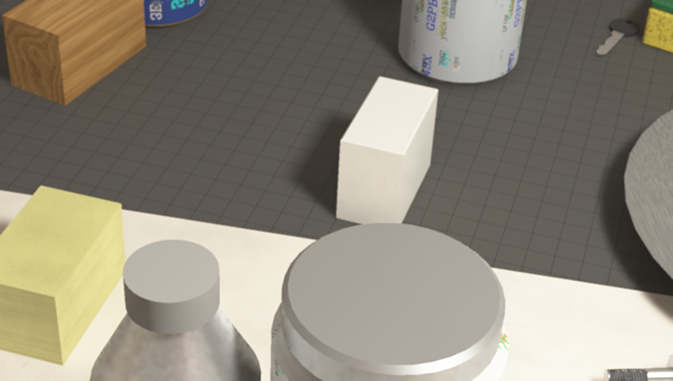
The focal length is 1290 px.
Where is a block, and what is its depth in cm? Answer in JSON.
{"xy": [57, 271], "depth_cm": 56.6}
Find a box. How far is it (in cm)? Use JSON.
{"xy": [386, 152], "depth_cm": 63.6}
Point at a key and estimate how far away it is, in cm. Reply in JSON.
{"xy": [617, 34], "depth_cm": 83.1}
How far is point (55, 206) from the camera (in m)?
0.60
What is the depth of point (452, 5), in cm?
74.1
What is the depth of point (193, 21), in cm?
82.6
